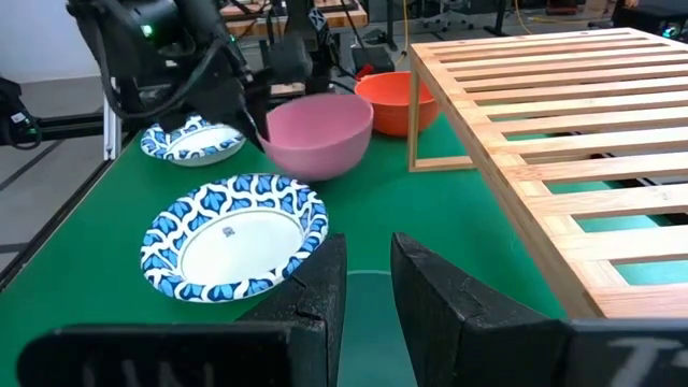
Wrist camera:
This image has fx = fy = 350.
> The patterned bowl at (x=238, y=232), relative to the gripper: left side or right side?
left
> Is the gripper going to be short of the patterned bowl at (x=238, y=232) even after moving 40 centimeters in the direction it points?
no
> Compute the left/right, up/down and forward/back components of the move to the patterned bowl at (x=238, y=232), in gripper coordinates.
left by 13.1 centimeters, then down by 13.0 centimeters, then forward by 26.8 centimeters
